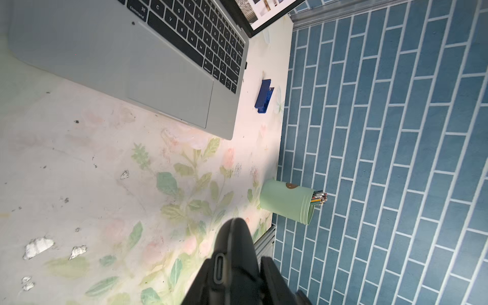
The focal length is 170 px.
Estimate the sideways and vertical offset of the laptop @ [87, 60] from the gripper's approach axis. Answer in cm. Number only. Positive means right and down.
[-15.3, -9.7]
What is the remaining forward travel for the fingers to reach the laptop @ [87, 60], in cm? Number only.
13.6
